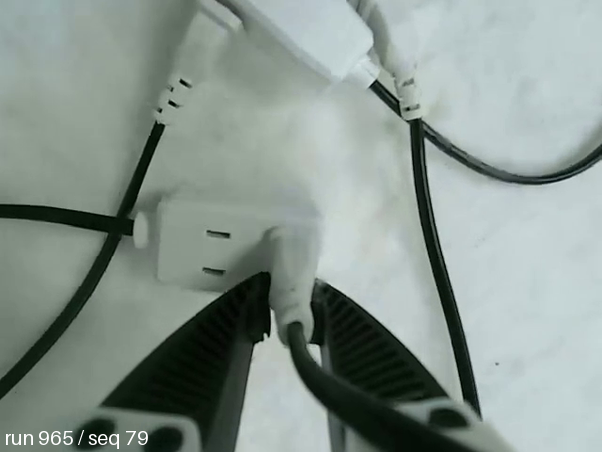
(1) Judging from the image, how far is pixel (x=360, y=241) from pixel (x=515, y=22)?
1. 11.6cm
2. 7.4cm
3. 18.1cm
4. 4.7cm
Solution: 2
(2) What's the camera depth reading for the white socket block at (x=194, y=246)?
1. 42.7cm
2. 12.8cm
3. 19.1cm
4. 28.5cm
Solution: 2
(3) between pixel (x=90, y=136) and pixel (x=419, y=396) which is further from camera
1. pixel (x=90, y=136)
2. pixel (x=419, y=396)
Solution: 1
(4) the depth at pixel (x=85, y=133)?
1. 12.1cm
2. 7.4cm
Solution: 1
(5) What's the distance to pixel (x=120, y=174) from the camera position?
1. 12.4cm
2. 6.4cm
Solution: 1
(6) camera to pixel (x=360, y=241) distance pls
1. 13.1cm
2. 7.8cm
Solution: 1
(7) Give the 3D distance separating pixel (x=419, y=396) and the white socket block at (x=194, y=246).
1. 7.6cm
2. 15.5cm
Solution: 1
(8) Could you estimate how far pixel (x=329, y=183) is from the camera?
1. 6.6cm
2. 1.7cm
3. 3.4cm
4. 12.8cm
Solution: 4
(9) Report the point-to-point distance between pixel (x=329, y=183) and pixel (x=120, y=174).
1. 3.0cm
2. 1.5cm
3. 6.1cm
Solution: 3
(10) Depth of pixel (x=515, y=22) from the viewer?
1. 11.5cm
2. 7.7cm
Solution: 1
